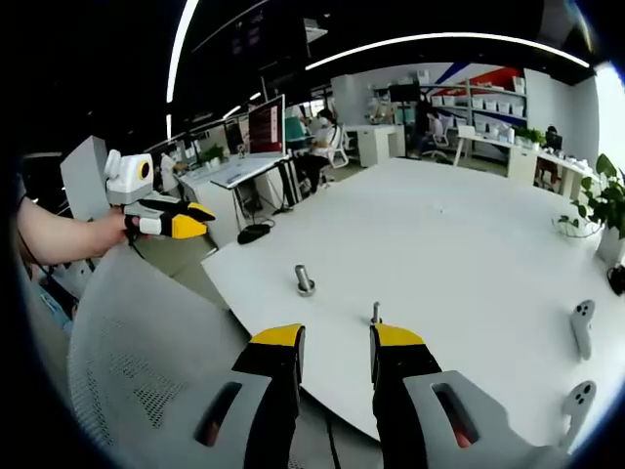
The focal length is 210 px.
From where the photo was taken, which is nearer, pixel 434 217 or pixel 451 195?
pixel 434 217

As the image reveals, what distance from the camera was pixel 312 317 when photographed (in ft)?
1.13

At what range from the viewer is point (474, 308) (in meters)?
0.28

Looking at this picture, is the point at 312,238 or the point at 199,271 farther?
the point at 199,271

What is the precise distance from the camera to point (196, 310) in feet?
1.05

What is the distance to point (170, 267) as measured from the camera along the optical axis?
1.98 metres

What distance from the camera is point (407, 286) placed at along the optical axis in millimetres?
363

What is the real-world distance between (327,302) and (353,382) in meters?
0.16

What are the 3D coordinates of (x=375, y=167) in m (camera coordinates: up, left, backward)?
(0.362, -0.252, -1.057)

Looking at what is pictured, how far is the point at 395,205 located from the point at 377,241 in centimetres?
21.2

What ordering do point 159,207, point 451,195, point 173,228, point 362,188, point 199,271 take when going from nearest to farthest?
point 173,228 → point 159,207 → point 451,195 → point 362,188 → point 199,271

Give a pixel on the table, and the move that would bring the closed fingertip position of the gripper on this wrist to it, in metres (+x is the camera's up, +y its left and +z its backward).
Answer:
(470, 224), offset (0.085, -0.394, -0.365)

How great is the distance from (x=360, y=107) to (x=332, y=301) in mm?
6175

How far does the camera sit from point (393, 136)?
11.711 ft

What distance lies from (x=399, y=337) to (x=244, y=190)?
121.95 inches

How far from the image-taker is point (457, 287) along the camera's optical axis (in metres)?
0.33

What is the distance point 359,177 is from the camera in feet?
3.11

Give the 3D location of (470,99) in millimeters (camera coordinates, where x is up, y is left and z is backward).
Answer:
(3378, -3527, -3395)
